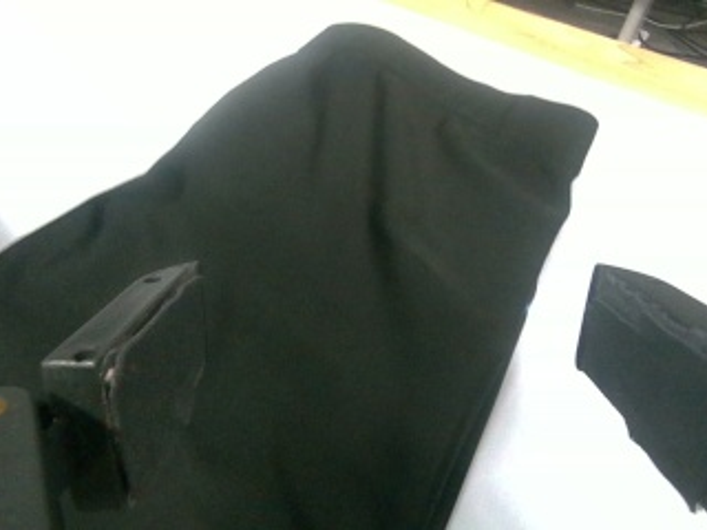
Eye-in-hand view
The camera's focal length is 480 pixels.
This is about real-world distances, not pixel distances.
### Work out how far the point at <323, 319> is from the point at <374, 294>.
21 mm

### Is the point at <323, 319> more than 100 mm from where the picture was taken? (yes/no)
Yes

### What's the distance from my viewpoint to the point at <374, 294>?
184 mm

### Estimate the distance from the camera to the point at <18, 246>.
199 mm

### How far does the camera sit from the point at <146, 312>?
75 mm

